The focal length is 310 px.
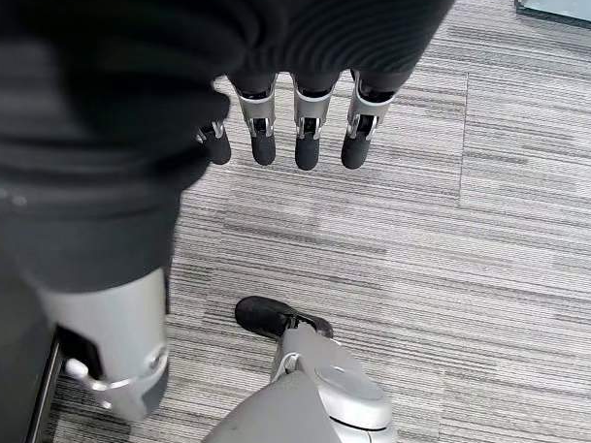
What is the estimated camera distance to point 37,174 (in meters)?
0.053

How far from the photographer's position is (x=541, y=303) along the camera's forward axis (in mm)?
580

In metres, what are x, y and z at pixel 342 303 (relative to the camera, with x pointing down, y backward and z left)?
(0.159, -0.585, -0.089)

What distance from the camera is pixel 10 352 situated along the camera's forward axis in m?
0.289

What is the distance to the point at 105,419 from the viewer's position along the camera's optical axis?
547 millimetres

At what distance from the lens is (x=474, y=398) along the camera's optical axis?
548 millimetres

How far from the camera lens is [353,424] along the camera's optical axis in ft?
0.892

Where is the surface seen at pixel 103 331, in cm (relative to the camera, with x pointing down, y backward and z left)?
(2.7, -7.3, 4.7)

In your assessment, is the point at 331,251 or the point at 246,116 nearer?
the point at 246,116

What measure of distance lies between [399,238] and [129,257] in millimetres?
594

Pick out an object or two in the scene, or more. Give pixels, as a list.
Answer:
- grey striped floor (492, 276)

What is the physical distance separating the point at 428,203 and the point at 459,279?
158 mm

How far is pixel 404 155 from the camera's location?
0.649 meters

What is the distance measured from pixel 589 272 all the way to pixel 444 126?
388mm

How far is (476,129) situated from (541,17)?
31.6 cm

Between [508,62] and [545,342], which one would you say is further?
[508,62]

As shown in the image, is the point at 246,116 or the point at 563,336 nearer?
the point at 246,116

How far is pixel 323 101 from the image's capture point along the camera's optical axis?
0.145 meters
